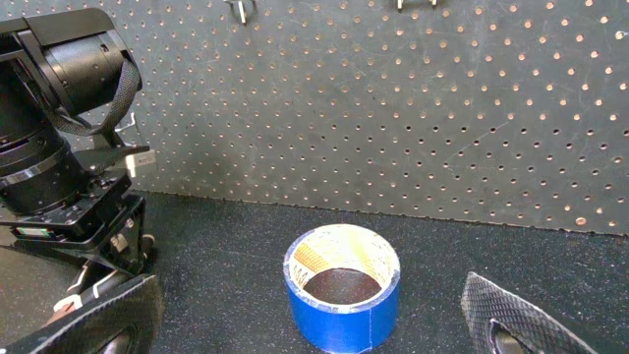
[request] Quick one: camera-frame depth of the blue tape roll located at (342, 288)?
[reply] 11.4 inches
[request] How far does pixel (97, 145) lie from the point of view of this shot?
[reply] 12.7 inches
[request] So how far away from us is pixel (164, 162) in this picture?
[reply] 17.4 inches
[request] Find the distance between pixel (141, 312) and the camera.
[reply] 3.3 inches
